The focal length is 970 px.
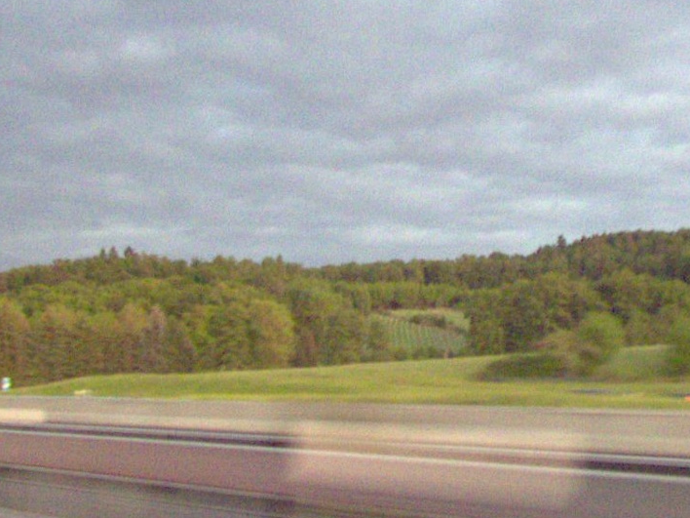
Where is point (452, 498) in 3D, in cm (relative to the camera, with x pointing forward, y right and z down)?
(1305, 149, 318)

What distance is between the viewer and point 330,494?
13.9 m

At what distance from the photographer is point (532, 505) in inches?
477

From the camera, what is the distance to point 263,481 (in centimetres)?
1565

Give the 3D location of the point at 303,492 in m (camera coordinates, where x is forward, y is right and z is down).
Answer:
(14.22, -0.60, 3.34)

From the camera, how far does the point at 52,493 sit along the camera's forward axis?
1010 cm

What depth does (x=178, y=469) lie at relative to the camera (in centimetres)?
1807

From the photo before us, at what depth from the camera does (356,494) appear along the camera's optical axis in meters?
13.8

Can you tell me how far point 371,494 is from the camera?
13709 millimetres

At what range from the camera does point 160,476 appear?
16.9 m

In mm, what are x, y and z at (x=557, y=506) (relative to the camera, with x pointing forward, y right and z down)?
(11844, 2682, 3011)

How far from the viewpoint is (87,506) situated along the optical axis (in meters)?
12.9

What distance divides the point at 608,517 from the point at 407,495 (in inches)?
131
